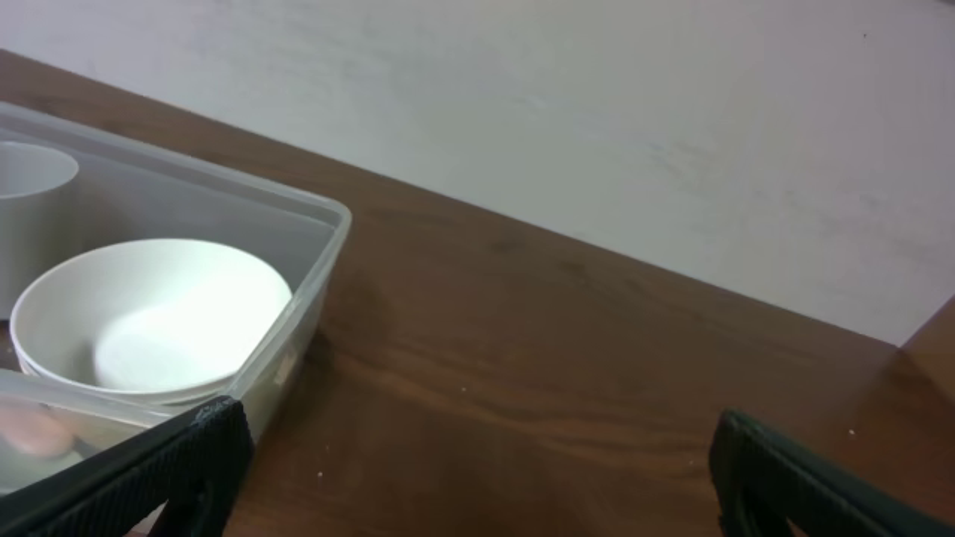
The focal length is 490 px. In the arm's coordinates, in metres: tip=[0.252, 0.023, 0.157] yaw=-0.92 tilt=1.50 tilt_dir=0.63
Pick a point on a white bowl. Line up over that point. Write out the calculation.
White bowl: at (143, 319)
Where the gripper would land: below the picture
Offset right in the picture ≈ -0.157 m
Offset up in the picture ≈ 0.144 m
Picture right, in the arm's axes = (cos(yaw), sin(yaw)) = (cos(-0.92), sin(-0.92)) = (0.606, -0.796)
Picture up, in the arm's axes = (-sin(yaw), cos(yaw)) = (0.796, 0.606)
Move = offset right × picture right + offset up × picture up = -0.157 × (0.606, -0.796) + 0.144 × (0.796, 0.606) = (0.019, 0.212) m
New position = tip + move = (0.252, 0.023) + (0.019, 0.212) = (0.271, 0.235) m
Distance to move = √(0.019² + 0.212²) = 0.213 m
Lined up before the move (within 0.02 m)? 0.213 ≥ 0.02, so no
